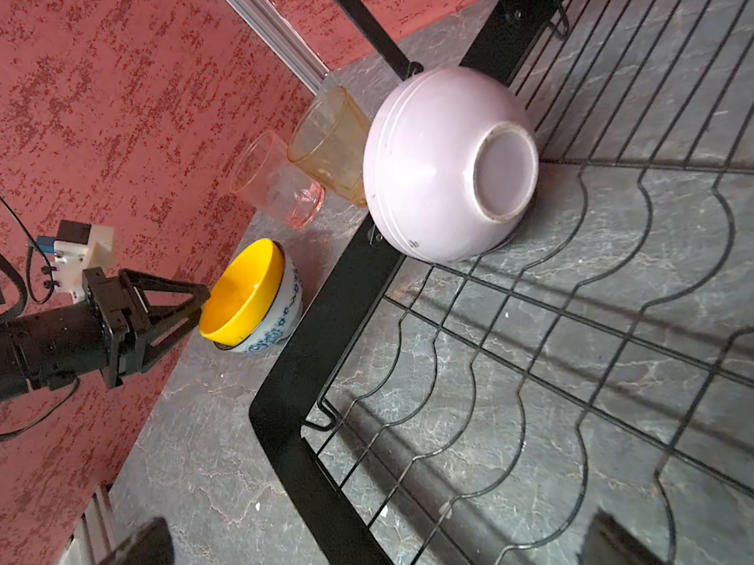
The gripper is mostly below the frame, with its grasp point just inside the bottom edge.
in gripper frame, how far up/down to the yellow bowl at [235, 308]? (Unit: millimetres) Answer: down 92 millimetres
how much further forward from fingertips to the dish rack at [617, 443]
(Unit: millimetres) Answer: about 88 millimetres
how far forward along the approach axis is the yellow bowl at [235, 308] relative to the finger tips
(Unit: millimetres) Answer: about 289 millimetres
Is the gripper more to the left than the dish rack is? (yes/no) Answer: yes
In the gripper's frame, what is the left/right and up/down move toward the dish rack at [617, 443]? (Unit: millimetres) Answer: right 119 millimetres, down 58 millimetres
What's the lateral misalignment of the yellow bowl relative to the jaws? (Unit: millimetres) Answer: left 123 millimetres
